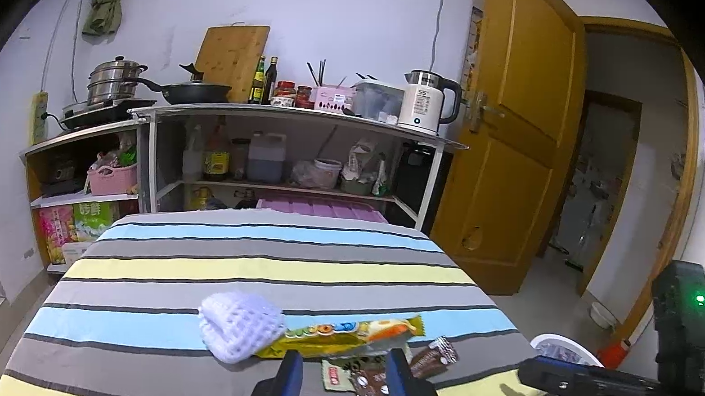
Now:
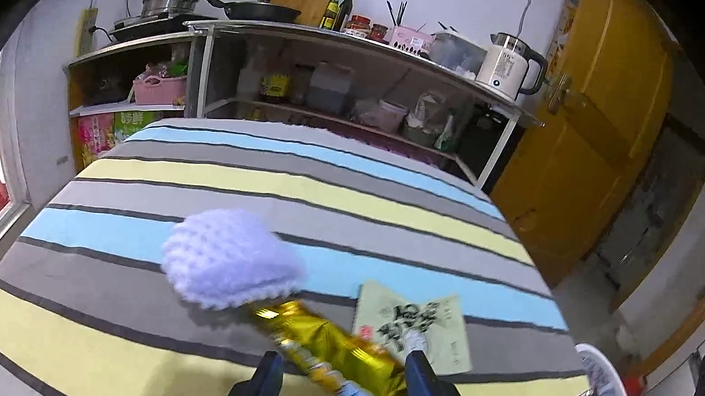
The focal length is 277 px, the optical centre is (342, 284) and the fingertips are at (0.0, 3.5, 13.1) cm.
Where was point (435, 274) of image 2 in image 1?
[381, 315]
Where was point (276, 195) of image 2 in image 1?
[242, 278]
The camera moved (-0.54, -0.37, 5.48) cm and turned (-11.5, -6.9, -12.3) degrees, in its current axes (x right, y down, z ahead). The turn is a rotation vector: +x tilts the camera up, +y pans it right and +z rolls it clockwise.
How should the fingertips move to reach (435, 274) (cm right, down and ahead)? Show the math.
Match in image 1: (381, 315)
Lens distortion: too large to triangulate
Depth ≈ 22.6 cm
Right of the camera ≈ 7.9 cm
Down from the camera ≈ -0.9 cm
From the fingertips = (right, down, depth) - fingertips = (7.9, -0.9, 22.6) - (0.0, 3.5, 13.1) = (7.9, -4.4, 9.5) cm
Is that point where the fingertips would close? no
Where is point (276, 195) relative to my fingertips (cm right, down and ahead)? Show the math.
Match in image 1: (242, 278)
Lens distortion: too large to triangulate
Depth ≈ 23.8 cm
Right of the camera ≈ -6.0 cm
Down from the camera ≈ -8.1 cm
From the fingertips = (right, down, depth) - fingertips = (-6.0, -8.1, 23.8) - (0.0, 3.5, 13.1) = (-6.0, -11.6, 10.7) cm
Is that point where the fingertips would close? no
